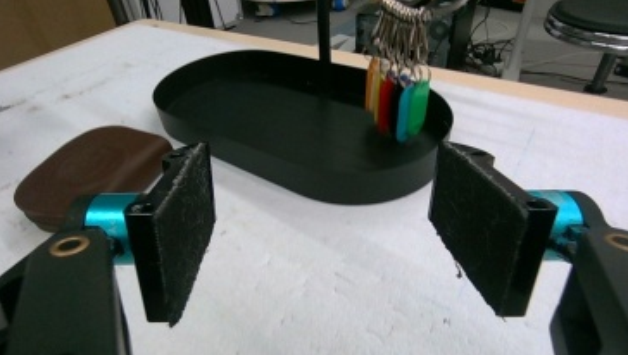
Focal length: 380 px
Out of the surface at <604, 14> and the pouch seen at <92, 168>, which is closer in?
The pouch seen at <92, 168> is closer.

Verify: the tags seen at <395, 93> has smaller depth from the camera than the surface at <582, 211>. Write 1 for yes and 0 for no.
0

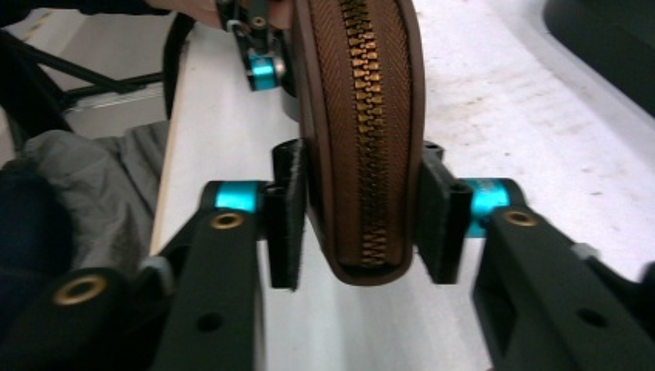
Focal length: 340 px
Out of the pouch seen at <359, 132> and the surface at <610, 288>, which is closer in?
The surface at <610, 288> is closer.

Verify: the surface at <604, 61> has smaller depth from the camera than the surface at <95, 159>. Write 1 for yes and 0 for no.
1

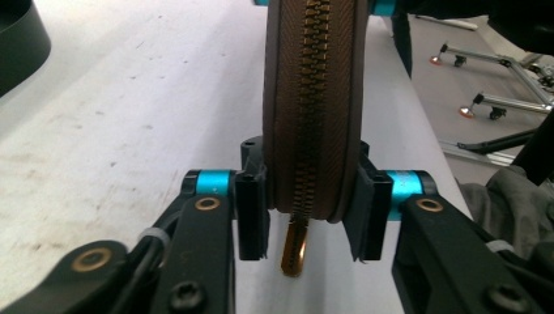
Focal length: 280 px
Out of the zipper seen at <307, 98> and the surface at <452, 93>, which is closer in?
The zipper seen at <307, 98> is closer.

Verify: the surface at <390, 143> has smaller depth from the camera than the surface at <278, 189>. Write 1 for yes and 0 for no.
0

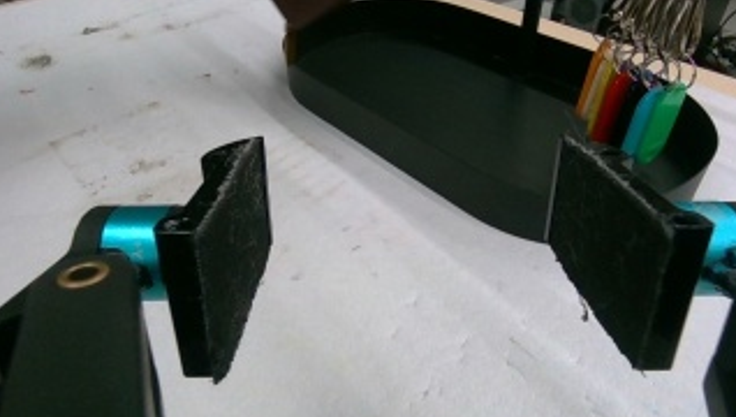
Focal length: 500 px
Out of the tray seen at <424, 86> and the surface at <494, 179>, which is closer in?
The surface at <494, 179> is closer.

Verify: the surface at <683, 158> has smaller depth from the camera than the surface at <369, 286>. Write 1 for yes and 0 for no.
0

